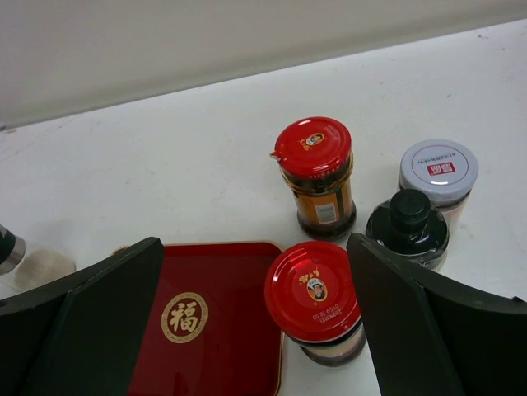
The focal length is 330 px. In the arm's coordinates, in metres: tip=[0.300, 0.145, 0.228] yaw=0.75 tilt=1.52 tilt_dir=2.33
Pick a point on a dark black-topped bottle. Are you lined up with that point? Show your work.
Dark black-topped bottle: at (407, 228)
Where the gripper would land if it went straight down: (290, 300)
Error right in the picture: about 0.083 m
Error up in the picture: about 0.042 m
Picture right, in the arm's axes = (cos(yaw), sin(yaw)) = (cos(0.75), sin(0.75)) = (0.732, 0.682)
Picture up, in the arm's axes = (-sin(yaw), cos(yaw)) = (-0.682, 0.732)
Move = error right * picture right + error up * picture up = 0.083 * (0.732, 0.682) + 0.042 * (-0.682, 0.732) = (0.032, 0.087) m
Target = tip + move = (0.300, 0.145) + (0.032, 0.087) = (0.332, 0.232) m
Distance to move = sqrt(0.032^2 + 0.087^2) = 0.093 m
Lined up (within 0.02 m)? 0.093 >= 0.02, so no
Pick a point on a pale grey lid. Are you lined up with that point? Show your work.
Pale grey lid: at (438, 172)
Where the gripper would land if it went straight down: (290, 300)
Error right in the picture: about 0.127 m
Error up in the picture: about 0.109 m
Picture right, in the arm's axes = (cos(yaw), sin(yaw)) = (cos(0.75), sin(0.75)) = (0.732, 0.682)
Picture up, in the arm's axes = (-sin(yaw), cos(yaw)) = (-0.682, 0.732)
Move = error right * picture right + error up * picture up = 0.127 * (0.732, 0.682) + 0.109 * (-0.682, 0.732) = (0.019, 0.166) m
Target = tip + move = (0.300, 0.145) + (0.019, 0.166) = (0.319, 0.311) m
Distance to move = sqrt(0.019^2 + 0.166^2) = 0.167 m
Lined up (within 0.02 m)? 0.167 >= 0.02, so no
